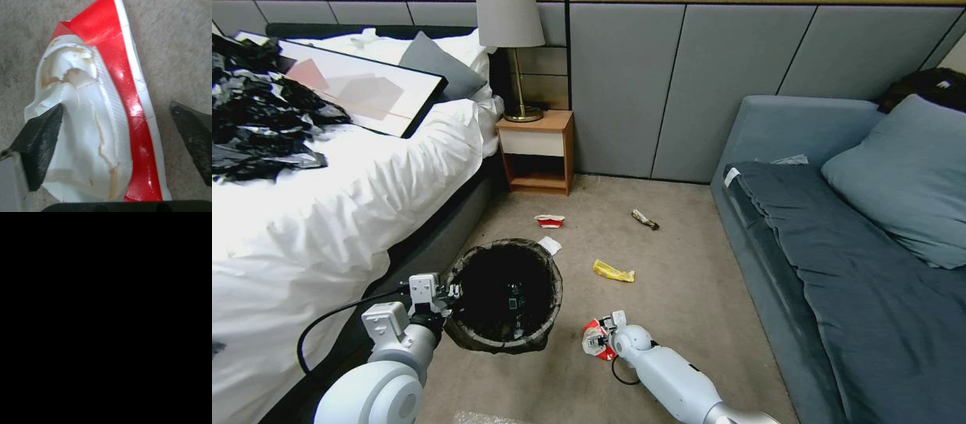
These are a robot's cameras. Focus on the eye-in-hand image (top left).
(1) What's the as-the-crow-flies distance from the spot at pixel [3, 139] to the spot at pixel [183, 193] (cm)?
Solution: Estimated: 16.8cm.
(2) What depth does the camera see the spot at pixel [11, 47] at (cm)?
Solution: Close to 14.3cm.
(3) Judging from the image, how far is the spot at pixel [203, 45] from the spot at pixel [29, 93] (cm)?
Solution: The distance is about 16.0cm.
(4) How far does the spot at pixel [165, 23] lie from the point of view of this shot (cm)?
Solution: Estimated at 12.6cm.
